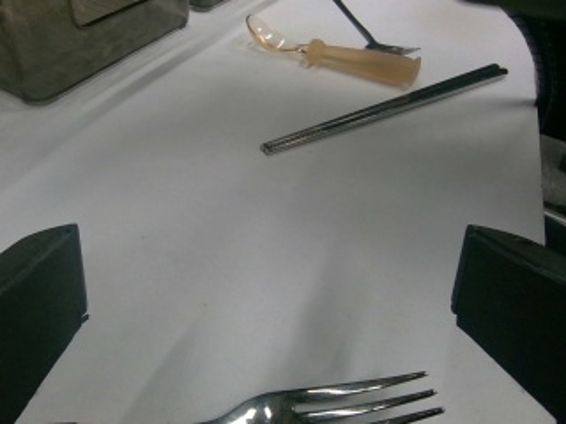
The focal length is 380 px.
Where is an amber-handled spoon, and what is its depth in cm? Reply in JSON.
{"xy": [386, 68], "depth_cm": 26.5}
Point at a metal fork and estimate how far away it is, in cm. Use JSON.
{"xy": [276, 407], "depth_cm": 11.9}
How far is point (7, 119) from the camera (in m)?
0.20
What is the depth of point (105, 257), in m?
0.15
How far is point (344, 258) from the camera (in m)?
0.16
